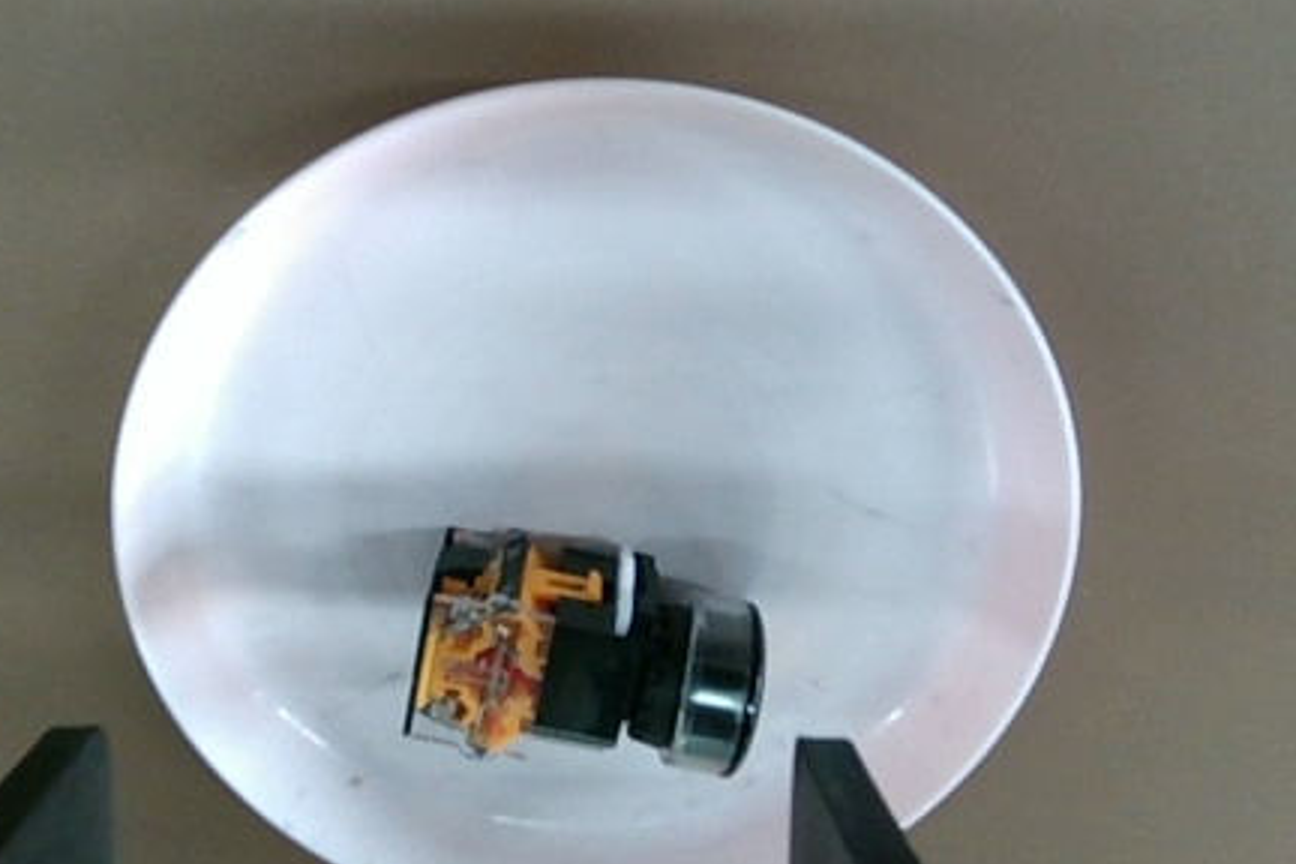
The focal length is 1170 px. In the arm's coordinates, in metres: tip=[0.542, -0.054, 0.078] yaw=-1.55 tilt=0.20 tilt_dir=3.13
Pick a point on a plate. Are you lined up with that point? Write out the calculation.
Plate: at (655, 319)
Where the gripper would land: (484, 502)
Error right in the image ≈ 0.034 m
Error up in the image ≈ 0.040 m
Image right, in the arm's axes = (cos(yaw), sin(yaw)) = (cos(-1.55), sin(-1.55)) = (0.021, -1.000)
Image up, in the arm's axes = (-sin(yaw), cos(yaw)) = (1.000, 0.021)
Move = error right · image right + error up · image up = 0.034 · (0.021, -1.000) + 0.040 · (1.000, 0.021) = (0.041, -0.033) m
Target = tip + move = (0.542, -0.054) + (0.041, -0.033) = (0.583, -0.087) m
Length of the move = √(0.041² + (-0.033)²) = 0.053 m
Lined up (within 0.02 m)? 0.053 ≥ 0.02, so no
